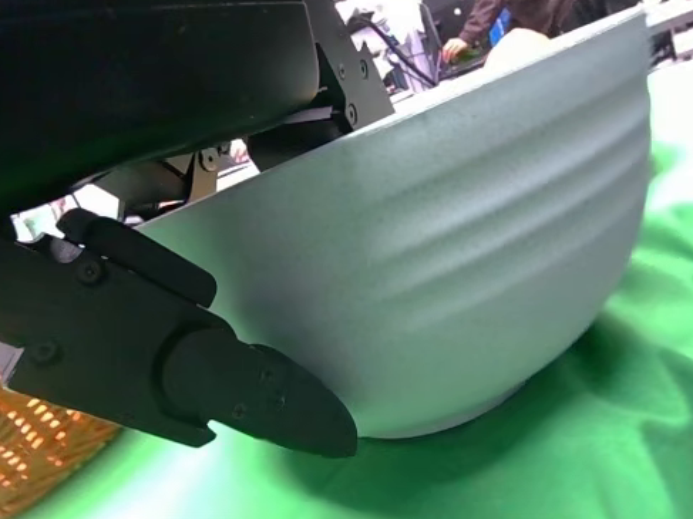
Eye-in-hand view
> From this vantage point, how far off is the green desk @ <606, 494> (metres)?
It's roughly 0.136 metres from the lens.
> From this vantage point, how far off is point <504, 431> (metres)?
It's roughly 0.171 metres from the lens.
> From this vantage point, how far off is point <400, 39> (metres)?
It's roughly 2.646 metres from the lens.
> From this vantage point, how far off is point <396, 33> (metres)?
It's roughly 2.622 metres from the lens.
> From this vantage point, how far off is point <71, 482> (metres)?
It's roughly 0.246 metres from the lens.
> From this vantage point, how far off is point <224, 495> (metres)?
It's roughly 0.195 metres from the lens.
